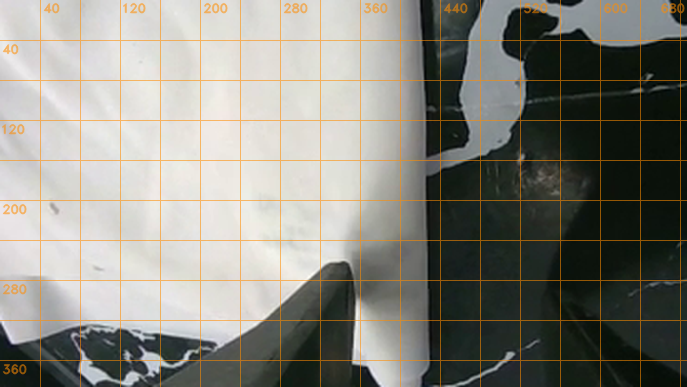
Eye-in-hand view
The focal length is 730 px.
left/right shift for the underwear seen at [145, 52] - left: 5.8 cm
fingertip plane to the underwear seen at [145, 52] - 3.5 cm
